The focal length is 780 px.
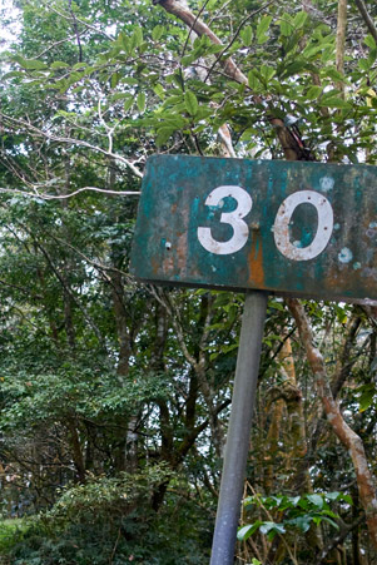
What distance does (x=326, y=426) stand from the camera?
528 cm

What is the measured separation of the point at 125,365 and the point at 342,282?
6.35 meters

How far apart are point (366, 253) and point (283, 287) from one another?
0.57 feet

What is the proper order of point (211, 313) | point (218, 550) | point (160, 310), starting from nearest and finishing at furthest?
1. point (218, 550)
2. point (211, 313)
3. point (160, 310)

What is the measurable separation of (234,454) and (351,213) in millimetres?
529

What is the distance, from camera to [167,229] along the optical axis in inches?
65.1

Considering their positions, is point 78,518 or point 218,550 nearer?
point 218,550

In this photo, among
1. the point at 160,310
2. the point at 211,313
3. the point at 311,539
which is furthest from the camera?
the point at 160,310

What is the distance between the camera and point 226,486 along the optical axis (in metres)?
1.60

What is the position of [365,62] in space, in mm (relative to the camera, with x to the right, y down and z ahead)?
(601, -743, 3012)

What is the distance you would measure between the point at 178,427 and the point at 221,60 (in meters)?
5.40

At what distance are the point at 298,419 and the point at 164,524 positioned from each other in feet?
6.40

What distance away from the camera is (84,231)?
25.2ft

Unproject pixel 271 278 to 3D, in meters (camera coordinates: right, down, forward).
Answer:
(0.16, 0.00, 1.61)

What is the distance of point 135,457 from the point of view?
757 cm

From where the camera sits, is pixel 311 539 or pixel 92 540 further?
pixel 92 540

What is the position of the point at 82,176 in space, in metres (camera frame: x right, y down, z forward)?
(-1.06, -1.02, 7.94)

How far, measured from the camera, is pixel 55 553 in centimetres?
675

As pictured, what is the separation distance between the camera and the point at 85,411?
23.0 feet

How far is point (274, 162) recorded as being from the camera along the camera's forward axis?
166cm

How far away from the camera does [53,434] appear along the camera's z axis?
7.83m

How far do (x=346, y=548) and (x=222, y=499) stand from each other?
15.1 feet
